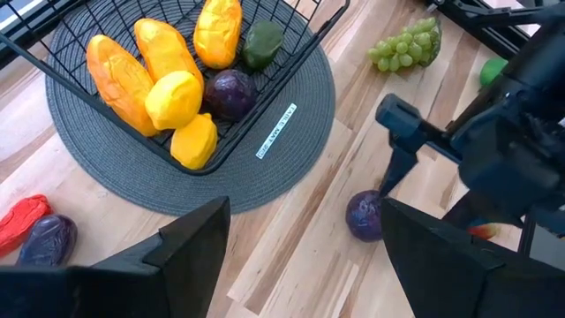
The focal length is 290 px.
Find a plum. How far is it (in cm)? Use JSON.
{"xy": [364, 206], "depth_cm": 35.7}
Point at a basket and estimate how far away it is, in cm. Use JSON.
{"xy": [175, 14], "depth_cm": 40.3}
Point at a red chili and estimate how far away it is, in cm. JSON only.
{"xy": [32, 208], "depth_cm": 28.2}
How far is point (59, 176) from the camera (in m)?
0.314
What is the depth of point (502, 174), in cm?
20.0
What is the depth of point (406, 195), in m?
0.423
